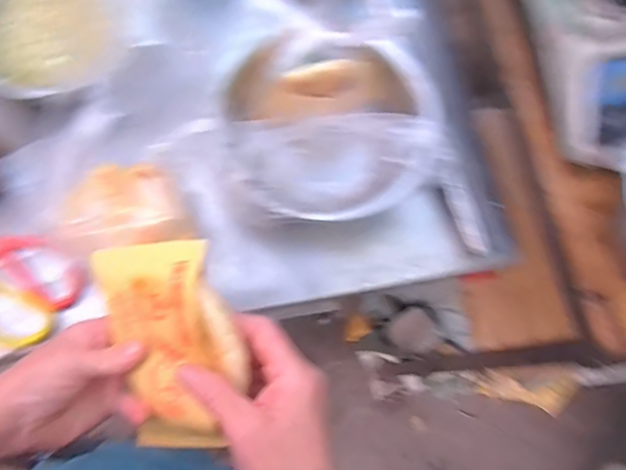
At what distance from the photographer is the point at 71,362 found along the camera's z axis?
32.9cm

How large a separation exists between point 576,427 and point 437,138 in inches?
38.22

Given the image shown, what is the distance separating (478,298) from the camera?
40.88 inches

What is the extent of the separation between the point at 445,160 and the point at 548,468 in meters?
1.013

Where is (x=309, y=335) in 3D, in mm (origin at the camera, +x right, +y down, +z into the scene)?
(-10, 255, 1284)

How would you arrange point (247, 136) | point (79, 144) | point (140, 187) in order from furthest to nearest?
point (79, 144)
point (247, 136)
point (140, 187)

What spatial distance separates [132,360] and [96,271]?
0.076 m

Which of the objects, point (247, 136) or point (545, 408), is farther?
point (545, 408)

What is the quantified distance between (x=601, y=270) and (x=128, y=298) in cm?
40.1

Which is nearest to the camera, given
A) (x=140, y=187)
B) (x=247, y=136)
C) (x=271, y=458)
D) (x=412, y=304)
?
(x=271, y=458)

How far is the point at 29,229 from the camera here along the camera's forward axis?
1.653 feet

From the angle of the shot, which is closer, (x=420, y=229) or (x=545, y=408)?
(x=420, y=229)

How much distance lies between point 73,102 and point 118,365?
291 millimetres

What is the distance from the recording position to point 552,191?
0.500 metres

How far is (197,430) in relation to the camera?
1.026 feet

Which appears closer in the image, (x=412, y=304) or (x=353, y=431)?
(x=412, y=304)

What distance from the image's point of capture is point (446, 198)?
53.0 cm

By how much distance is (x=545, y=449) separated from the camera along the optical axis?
1.166m

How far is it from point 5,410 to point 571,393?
1117 millimetres

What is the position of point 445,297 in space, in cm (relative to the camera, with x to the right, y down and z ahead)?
(27.4, 13.1, 107.1)

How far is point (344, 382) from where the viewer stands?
4.029 ft

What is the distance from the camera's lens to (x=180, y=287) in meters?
0.309

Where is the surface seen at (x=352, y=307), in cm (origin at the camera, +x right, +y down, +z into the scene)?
(8.6, 16.0, 111.7)
